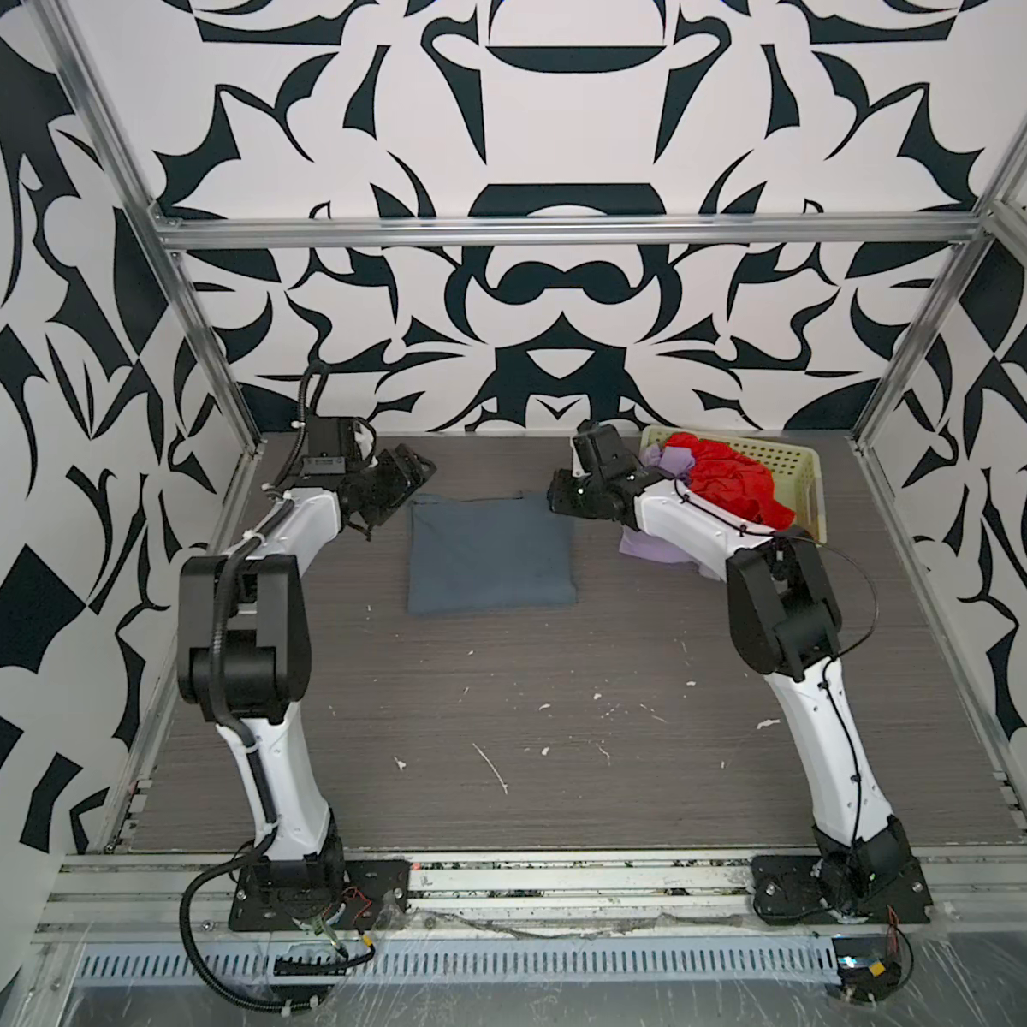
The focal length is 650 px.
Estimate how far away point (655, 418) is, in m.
1.261
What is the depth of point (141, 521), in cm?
95.5
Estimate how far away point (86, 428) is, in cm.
83.3
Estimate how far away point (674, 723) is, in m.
0.886
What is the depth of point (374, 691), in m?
0.924
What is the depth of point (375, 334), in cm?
111.5
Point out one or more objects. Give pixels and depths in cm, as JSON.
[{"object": "aluminium frame", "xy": [131, 893], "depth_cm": 76.9}]
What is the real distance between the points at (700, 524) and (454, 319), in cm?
60.3
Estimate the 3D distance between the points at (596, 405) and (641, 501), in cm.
49.8
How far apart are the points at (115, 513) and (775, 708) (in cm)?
87.4
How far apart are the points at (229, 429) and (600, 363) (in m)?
0.701
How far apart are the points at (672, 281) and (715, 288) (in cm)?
7.3
